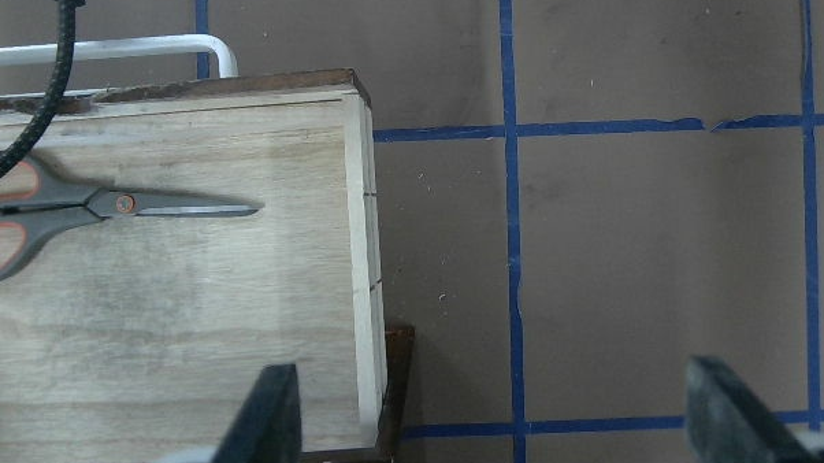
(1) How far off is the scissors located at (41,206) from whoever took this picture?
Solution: 38.9 cm
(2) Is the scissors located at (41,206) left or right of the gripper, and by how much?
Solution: 25.9 cm left
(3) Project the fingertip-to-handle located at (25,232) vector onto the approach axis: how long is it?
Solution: 22.5 cm
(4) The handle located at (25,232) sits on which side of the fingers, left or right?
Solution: left
